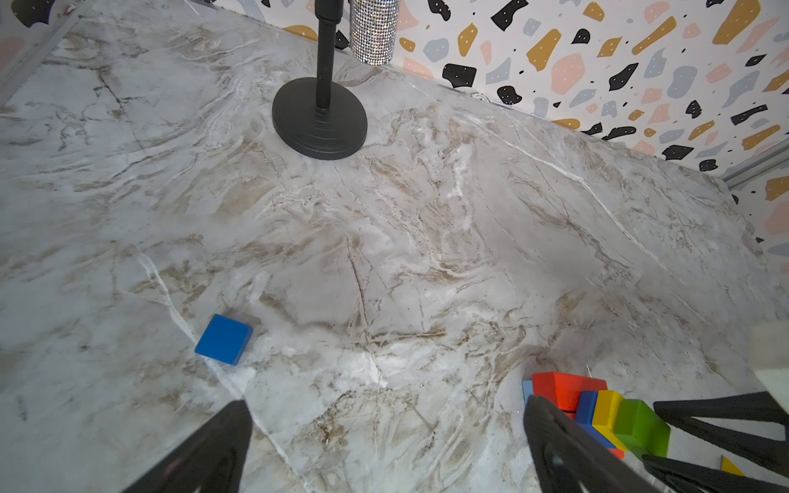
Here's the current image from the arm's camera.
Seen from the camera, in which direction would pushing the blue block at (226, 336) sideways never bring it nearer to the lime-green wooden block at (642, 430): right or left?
left
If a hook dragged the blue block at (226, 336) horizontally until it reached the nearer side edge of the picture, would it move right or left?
left
